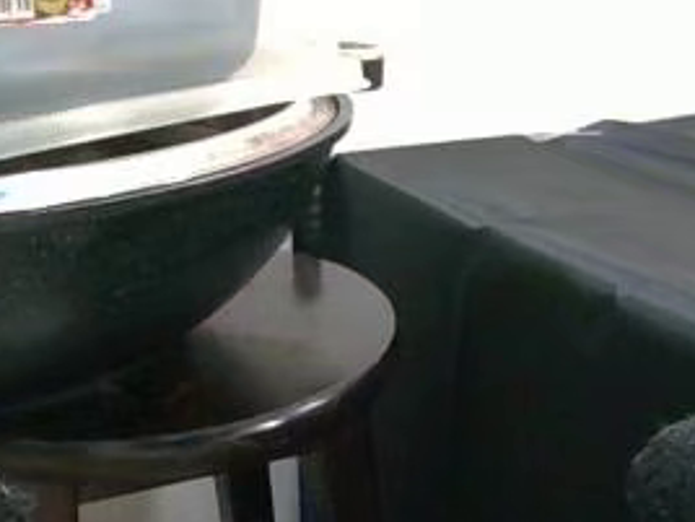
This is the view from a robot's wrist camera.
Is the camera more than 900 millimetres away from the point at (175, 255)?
no

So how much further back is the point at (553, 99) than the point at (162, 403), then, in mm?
417

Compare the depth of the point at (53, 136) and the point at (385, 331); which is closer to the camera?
point at (53, 136)

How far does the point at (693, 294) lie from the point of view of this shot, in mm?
480

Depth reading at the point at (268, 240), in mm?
457

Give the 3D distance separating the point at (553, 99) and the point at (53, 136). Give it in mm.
541

